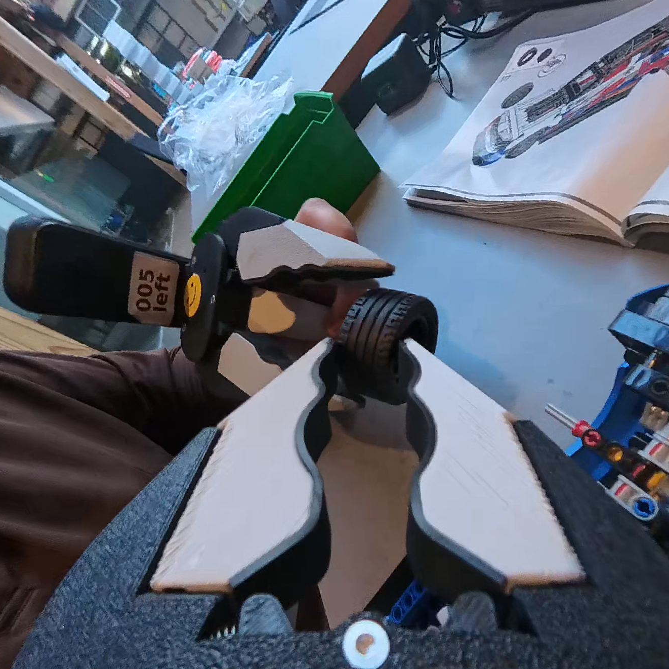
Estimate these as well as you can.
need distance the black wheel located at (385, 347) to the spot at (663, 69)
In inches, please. About 10.5 in
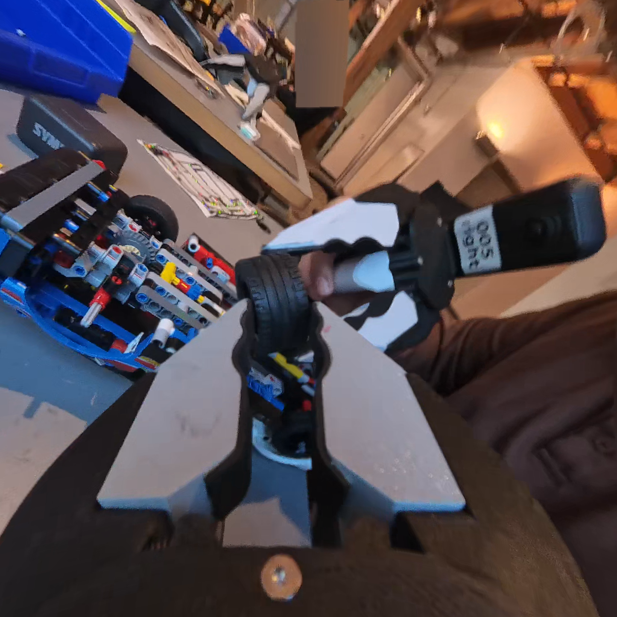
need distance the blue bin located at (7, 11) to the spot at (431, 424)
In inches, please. About 29.1 in
